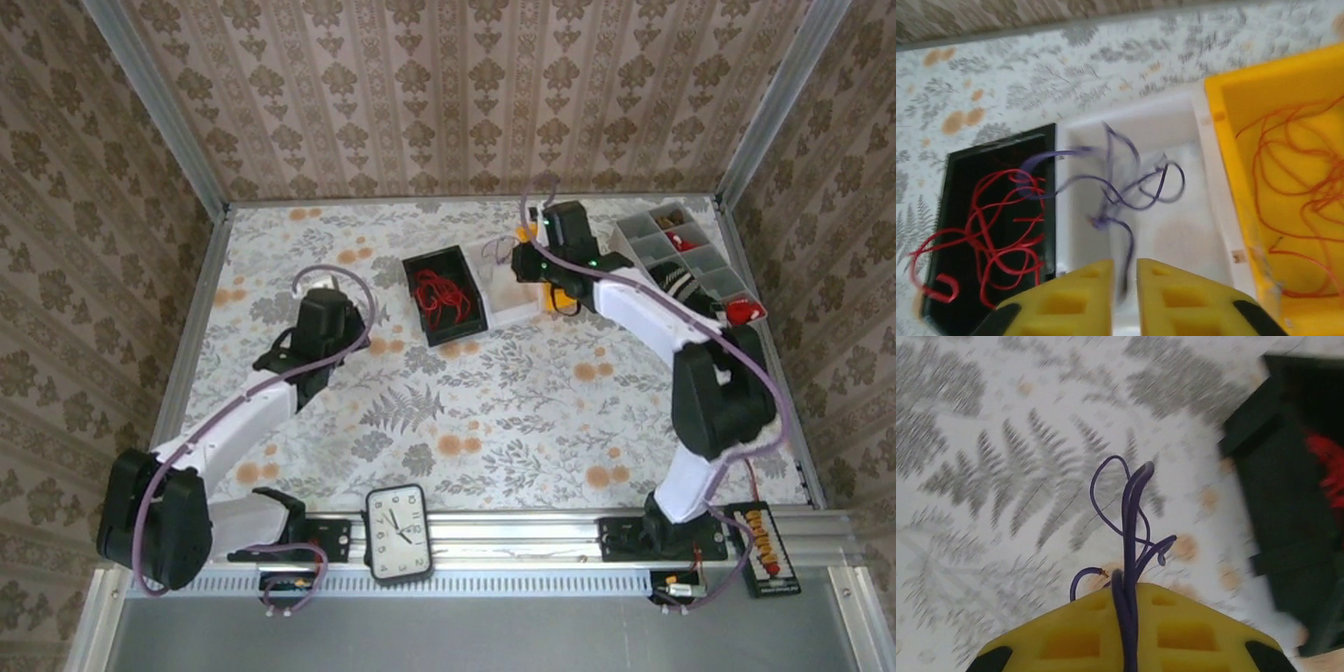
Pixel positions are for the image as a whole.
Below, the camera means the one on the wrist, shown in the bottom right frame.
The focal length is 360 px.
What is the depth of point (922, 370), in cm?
25.0
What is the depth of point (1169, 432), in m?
0.280
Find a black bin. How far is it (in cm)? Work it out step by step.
Location: (1279, 518)
Edges: (1315, 357), (1315, 654)
Size in the image = 654 − 357 = 297 px
True size ≈ 18.3 cm
Distance from the camera = focal length × true size ÷ size in the image = 360 × 18.3 ÷ 297 = 22.2 cm
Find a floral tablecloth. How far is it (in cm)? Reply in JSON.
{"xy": [961, 435], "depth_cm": 23.9}
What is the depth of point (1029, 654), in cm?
6.2
